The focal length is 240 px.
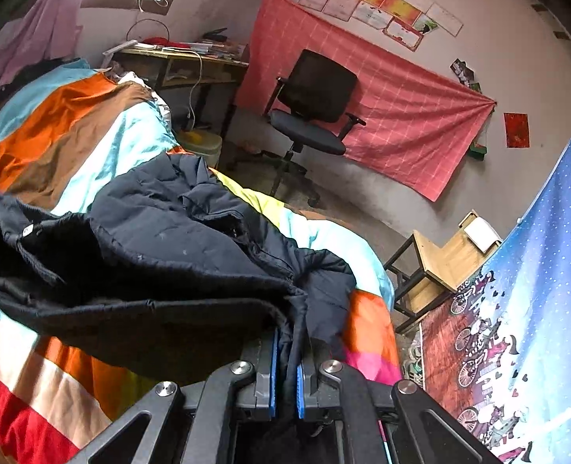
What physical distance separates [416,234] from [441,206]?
101.2cm

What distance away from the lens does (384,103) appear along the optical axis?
4.929ft

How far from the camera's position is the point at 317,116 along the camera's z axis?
5.122 ft

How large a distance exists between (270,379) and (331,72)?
1.75 meters

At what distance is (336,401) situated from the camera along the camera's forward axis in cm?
5.9

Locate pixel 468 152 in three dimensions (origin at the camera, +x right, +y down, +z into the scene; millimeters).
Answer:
(1487, -689, 1506)

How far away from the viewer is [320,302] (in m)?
0.39

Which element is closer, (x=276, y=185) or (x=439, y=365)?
(x=439, y=365)

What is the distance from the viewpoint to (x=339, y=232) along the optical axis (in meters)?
0.63

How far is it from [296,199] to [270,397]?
1667 millimetres

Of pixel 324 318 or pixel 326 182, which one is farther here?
pixel 326 182

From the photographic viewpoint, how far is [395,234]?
6.620 ft

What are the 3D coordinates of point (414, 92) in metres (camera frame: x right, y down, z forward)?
(0.931, -1.042, 1.391)

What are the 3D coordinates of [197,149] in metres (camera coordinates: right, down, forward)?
(-0.390, -0.376, 1.002)

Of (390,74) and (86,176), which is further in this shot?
(390,74)

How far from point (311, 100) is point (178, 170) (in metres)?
1.32

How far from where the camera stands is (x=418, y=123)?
151.6 cm

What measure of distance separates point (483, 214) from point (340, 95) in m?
1.67

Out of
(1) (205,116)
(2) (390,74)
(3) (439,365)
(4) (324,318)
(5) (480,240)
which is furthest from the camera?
(1) (205,116)

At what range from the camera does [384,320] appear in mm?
495

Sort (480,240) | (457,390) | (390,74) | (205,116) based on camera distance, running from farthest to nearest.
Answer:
(205,116) > (390,74) > (480,240) > (457,390)

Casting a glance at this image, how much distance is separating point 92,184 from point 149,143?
182 millimetres

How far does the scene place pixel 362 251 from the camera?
2.001 ft
